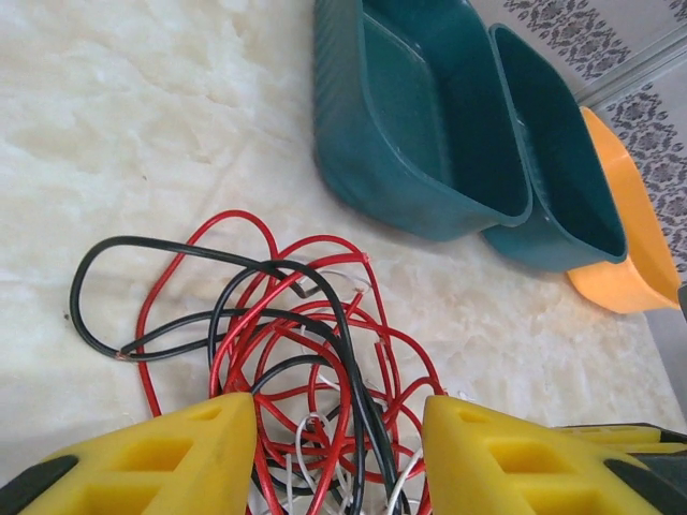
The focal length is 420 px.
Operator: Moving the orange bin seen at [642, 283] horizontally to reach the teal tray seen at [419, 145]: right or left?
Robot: left
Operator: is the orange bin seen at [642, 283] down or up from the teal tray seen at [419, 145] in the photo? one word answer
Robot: down
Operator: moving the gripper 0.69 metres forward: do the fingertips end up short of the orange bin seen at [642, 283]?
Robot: no
